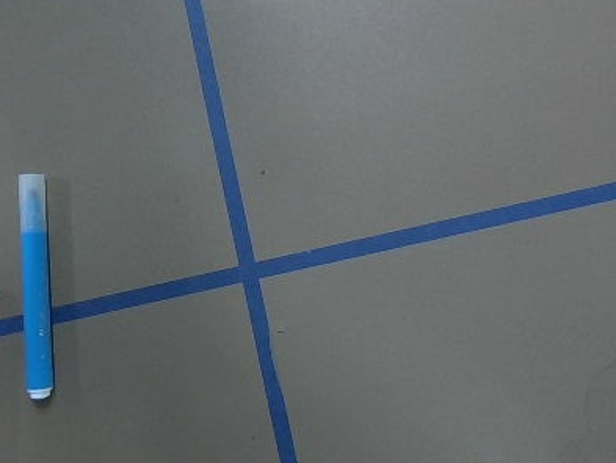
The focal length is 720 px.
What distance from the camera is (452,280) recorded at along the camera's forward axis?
1.414 ft

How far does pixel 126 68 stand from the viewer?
0.436 meters

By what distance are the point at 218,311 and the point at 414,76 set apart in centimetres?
18.3

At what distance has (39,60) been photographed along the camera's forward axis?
0.436 m

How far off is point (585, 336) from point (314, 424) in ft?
0.541

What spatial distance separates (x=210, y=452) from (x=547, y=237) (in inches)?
9.22

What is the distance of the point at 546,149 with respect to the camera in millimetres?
434

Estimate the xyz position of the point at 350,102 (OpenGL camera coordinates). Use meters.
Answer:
(0.025, 0.077, -0.435)

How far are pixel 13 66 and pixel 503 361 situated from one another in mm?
345

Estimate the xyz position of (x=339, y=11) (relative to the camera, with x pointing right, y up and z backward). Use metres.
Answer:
(0.019, 0.133, -0.437)

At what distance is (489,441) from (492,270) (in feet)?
0.322

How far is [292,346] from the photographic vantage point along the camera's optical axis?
1.409ft

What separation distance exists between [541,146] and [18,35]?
1.068ft

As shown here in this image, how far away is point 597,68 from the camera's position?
0.436 m

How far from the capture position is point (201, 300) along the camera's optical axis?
0.430m

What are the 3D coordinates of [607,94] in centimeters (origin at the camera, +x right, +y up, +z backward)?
(17.6, 8.1, -43.5)

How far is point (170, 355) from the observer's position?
1.408ft

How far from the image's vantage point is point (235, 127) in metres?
0.434
